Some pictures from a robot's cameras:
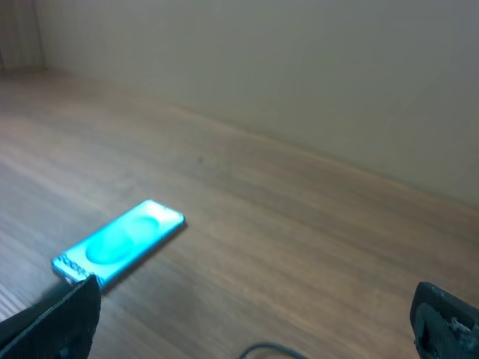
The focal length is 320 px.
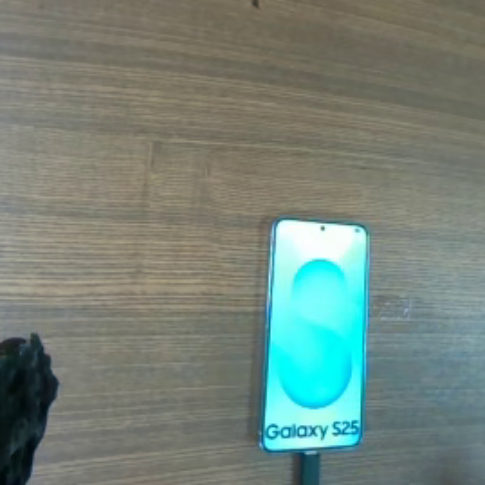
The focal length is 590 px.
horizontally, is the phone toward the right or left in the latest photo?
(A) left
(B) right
B
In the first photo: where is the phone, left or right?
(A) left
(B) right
A
